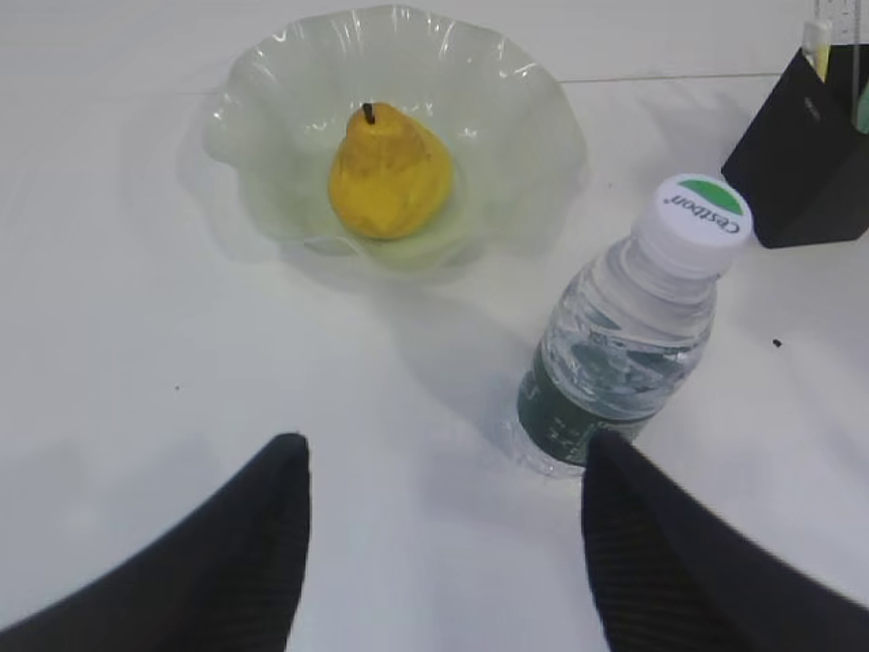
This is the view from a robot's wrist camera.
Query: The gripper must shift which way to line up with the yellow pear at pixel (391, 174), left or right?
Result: left
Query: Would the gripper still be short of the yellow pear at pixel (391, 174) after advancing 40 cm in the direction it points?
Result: no
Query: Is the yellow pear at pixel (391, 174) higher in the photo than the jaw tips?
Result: yes
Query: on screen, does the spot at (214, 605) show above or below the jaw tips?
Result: below
